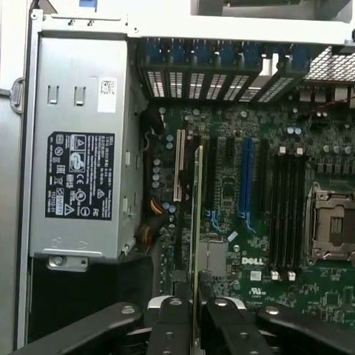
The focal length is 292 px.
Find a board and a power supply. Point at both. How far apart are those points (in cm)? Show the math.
Board: at (293, 296), depth ≈ 35.8 cm
Power supply: at (79, 148), depth ≈ 21.6 cm
Gap across the image ≈ 27.4 cm
Depth gap = 35.8 − 21.6 = 14.2 cm
Distance = √(gap across the image² + depth gap²) = √(27.4² + 14.2²) = 30.9 cm
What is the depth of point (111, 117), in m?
0.216
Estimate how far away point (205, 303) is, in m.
0.106
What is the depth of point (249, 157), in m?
0.349
